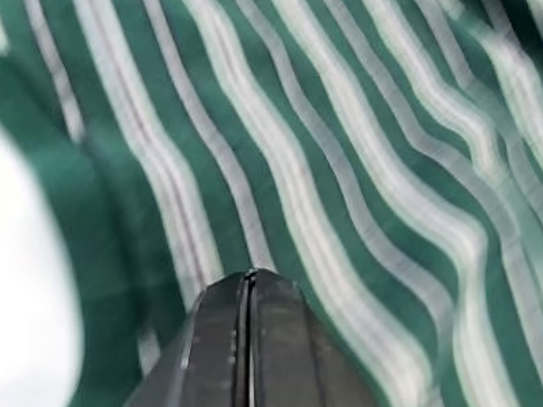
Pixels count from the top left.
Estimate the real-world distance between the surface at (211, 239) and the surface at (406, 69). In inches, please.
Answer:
5 in
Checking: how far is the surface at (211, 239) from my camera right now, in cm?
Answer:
11 cm
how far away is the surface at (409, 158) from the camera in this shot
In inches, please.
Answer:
6 in
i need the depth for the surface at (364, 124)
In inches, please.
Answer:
6 in
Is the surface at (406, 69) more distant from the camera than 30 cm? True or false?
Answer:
false
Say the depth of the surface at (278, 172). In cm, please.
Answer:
13 cm
